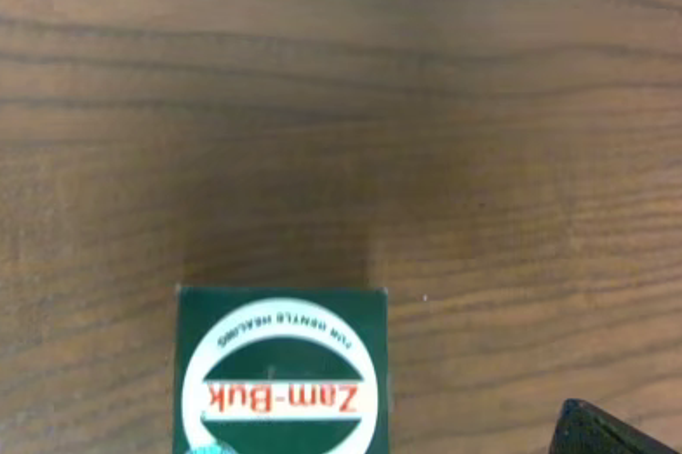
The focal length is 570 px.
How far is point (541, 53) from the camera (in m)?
0.22
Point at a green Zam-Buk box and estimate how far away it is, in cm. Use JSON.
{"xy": [282, 359], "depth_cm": 16.0}
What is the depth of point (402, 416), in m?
0.19
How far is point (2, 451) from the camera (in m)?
0.17
